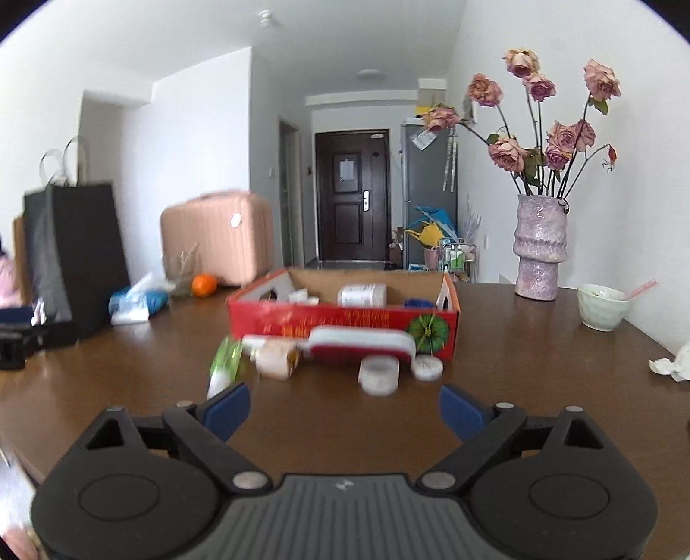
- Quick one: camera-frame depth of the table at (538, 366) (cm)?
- Approx. 36.4 centimetres
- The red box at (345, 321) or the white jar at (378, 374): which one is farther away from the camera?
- The red box
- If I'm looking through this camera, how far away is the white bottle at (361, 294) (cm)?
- Approx. 55.7 centimetres
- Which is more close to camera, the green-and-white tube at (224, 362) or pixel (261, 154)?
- The green-and-white tube at (224, 362)
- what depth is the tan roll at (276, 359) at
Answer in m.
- Approx. 0.367 metres
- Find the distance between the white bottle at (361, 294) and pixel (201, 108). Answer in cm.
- Approx. 319.6 centimetres
